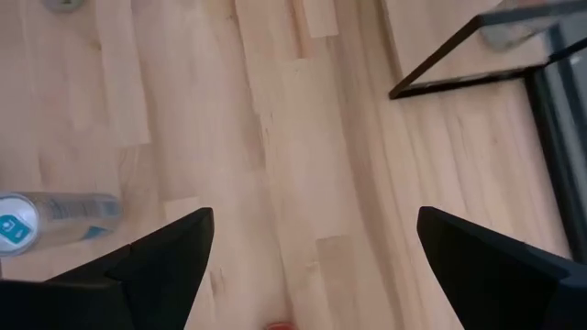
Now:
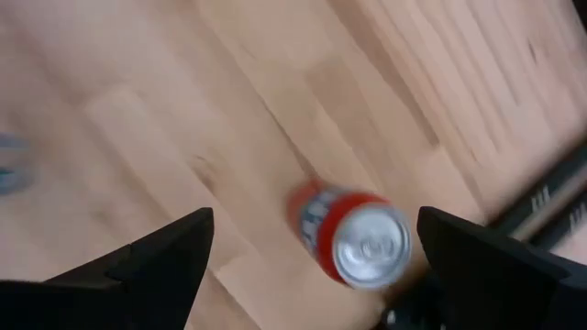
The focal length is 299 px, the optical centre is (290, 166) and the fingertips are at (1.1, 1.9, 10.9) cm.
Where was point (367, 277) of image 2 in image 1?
out of view
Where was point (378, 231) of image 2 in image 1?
out of view
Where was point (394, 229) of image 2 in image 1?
out of view
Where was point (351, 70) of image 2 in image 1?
[354, 252]
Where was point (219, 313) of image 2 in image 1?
out of view
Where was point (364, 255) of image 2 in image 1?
out of view
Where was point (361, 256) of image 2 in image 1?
out of view
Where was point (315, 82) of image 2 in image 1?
[323, 250]
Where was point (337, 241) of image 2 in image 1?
out of view
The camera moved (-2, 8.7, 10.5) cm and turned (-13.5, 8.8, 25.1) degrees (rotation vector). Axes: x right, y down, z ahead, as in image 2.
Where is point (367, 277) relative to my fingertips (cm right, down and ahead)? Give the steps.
In image 1: out of view, so can't triangulate
Estimated depth ~ 18.4 cm
Right of the camera = (x - centre x) * depth / focal length = (367 - 290) * 18.4 / 299 = 4.7 cm
Down from the camera = (y - centre y) * depth / focal length = (277 - 166) * 18.4 / 299 = 6.8 cm
From the fingertips = (right, down, depth) - fingertips = (4.7, 6.8, 18.4) - (1.1, 1.9, 10.9) = (3.6, 4.9, 7.5) cm
Is that point where the fingertips would close? no
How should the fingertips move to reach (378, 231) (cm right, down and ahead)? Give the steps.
In image 1: out of view, so can't triangulate
Estimated depth ~ 18.6 cm
Right of the camera = (x - centre x) * depth / focal length = (378 - 290) * 18.6 / 299 = 5.5 cm
Down from the camera = (y - centre y) * depth / focal length = (231 - 166) * 18.6 / 299 = 4.0 cm
From the fingertips = (right, down, depth) - fingertips = (5.5, 4.0, 18.6) - (1.1, 1.9, 10.9) = (4.4, 2.1, 7.7) cm
Is that point where the fingertips would close? no
